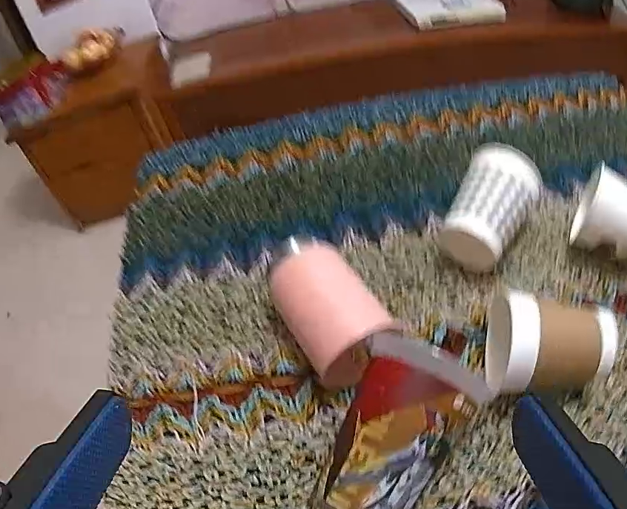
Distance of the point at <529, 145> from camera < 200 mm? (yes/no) no
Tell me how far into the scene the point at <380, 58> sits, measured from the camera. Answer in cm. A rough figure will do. about 128 cm
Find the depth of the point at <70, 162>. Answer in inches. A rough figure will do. about 51 in
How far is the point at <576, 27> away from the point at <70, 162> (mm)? about 1734 mm
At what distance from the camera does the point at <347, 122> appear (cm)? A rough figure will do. about 53 cm
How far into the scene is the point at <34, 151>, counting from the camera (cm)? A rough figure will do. about 121 cm
